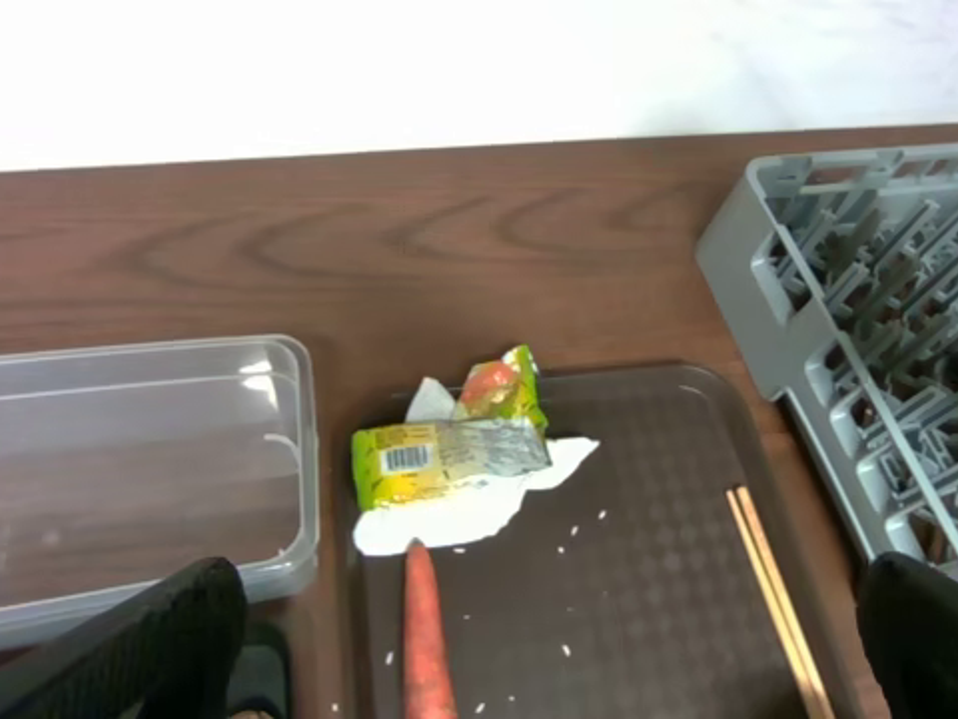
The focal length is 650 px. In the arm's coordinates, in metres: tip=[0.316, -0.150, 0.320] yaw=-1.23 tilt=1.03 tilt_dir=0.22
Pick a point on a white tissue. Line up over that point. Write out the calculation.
White tissue: at (479, 518)
Going straight down, the gripper lands at: (435, 718)
Gap right in the picture ≈ 0.015 m
Gap up in the picture ≈ 0.112 m
Picture right, in the arm's axes = (cos(yaw), sin(yaw)) = (cos(-1.23), sin(-1.23)) = (0.334, -0.942)
Picture up, in the arm's axes = (-sin(yaw), cos(yaw)) = (0.942, 0.334)
Move = gap right · picture right + gap up · picture up = 0.015 · (0.334, -0.942) + 0.112 · (0.942, 0.334) = (0.111, 0.023) m
Goal = tip + move = (0.316, -0.150) + (0.111, 0.023) = (0.427, -0.127) m
Length of the move = √(0.111² + 0.023²) = 0.113 m
Lined up before the move (within 0.02 m)? 0.113 ≥ 0.02, so no
